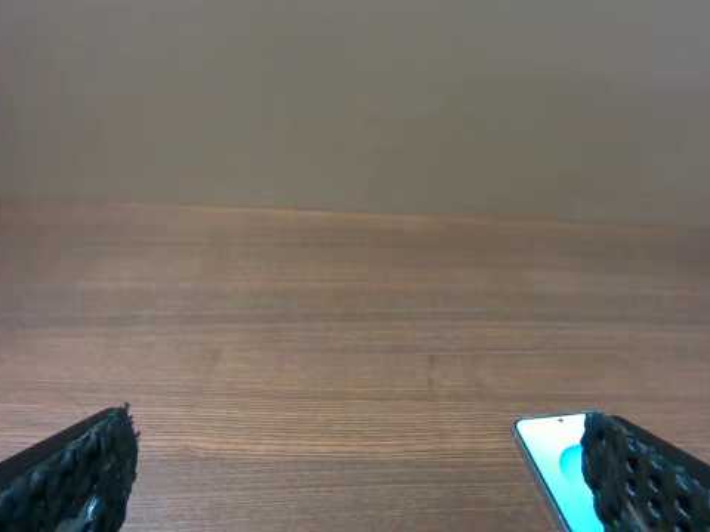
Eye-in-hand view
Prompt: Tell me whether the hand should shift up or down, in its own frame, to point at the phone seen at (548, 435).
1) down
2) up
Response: 1) down

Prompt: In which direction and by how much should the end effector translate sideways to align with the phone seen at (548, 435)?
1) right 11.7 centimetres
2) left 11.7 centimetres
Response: 1) right 11.7 centimetres

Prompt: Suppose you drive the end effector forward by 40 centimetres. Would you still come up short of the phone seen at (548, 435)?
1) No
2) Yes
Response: 1) No

